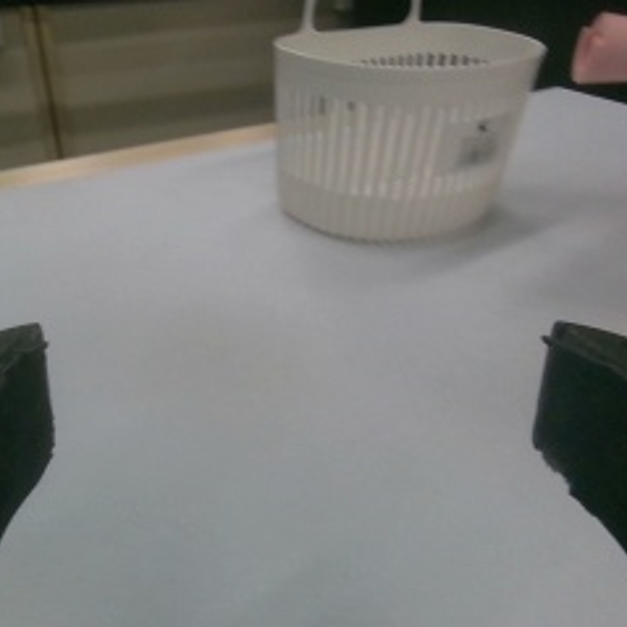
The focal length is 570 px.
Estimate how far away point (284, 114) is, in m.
0.328
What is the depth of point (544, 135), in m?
0.486
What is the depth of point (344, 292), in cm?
29.6
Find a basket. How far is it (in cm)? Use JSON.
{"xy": [402, 98], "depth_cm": 28.3}
